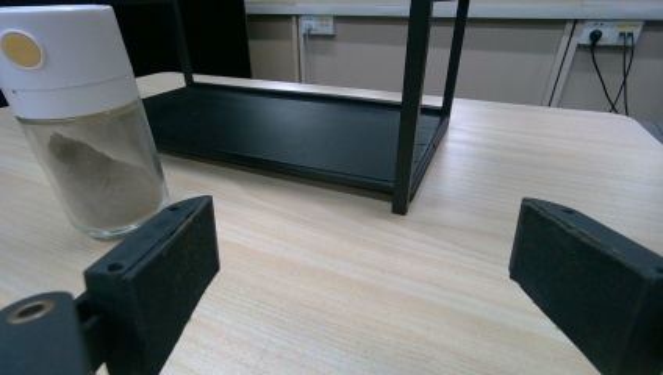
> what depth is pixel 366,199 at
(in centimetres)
30.0
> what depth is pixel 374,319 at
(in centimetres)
18.6
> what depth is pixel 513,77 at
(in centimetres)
126.5
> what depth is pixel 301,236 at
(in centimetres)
25.1
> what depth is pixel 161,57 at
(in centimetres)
117.4
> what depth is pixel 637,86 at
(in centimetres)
113.8
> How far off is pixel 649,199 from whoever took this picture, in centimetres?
30.4
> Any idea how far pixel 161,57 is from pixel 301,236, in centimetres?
118.8
